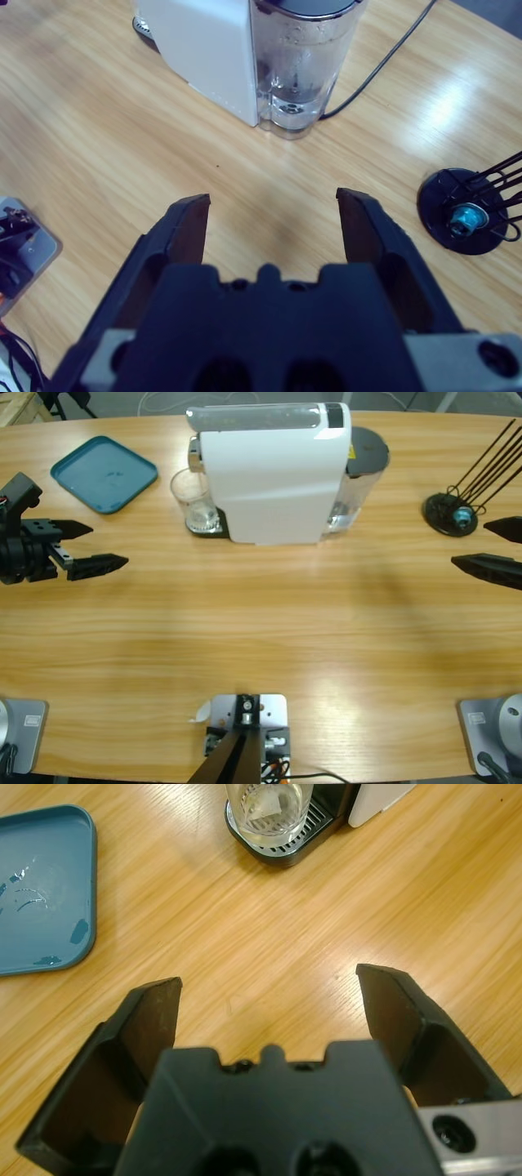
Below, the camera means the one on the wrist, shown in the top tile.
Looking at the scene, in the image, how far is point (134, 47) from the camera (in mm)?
383

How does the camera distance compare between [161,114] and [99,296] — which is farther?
[161,114]

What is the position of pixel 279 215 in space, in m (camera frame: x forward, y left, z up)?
(0.303, -0.015, -0.010)

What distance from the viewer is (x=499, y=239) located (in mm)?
284

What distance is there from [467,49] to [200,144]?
1.466 ft

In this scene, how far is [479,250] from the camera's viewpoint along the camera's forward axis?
282 millimetres

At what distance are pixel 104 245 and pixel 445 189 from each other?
16.74 inches

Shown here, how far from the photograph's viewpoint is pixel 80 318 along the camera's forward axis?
26.9cm

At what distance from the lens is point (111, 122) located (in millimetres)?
343

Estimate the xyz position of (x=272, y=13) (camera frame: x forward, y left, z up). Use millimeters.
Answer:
(180, -3, 145)

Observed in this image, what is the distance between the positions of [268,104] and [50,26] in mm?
442

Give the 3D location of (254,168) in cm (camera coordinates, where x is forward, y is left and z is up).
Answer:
(32.1, 1.7, 5.1)

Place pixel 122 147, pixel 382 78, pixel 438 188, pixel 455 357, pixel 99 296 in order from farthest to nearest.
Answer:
pixel 382 78 > pixel 122 147 > pixel 438 188 > pixel 99 296 > pixel 455 357

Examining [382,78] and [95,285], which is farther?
[382,78]

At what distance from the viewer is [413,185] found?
0.313m

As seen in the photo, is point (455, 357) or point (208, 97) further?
point (208, 97)

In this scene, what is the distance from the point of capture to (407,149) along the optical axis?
0.328m

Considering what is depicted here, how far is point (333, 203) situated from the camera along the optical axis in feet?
1.007

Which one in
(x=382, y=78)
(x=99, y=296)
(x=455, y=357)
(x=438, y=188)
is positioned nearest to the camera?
(x=455, y=357)

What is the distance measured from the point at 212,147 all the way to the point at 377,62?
28.2cm

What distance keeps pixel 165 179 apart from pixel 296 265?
0.660 ft

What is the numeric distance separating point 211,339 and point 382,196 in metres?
0.311

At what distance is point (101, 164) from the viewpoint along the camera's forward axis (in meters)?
0.324
